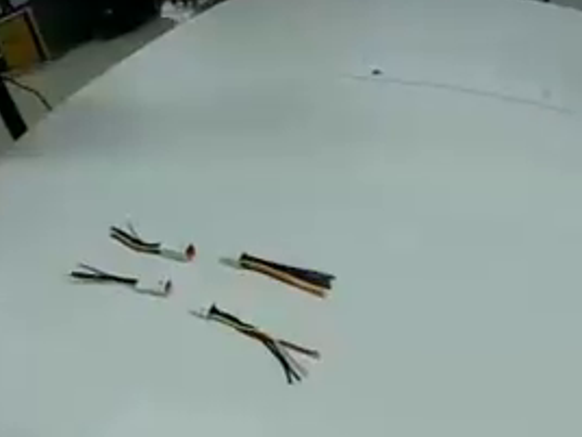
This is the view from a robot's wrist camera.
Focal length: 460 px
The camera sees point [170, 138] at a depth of 19.7 inches.
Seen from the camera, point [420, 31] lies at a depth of 26.6 inches.
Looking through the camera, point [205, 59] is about 27.5 inches away.
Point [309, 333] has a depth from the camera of 10.5 inches.
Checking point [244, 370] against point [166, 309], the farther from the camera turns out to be point [166, 309].
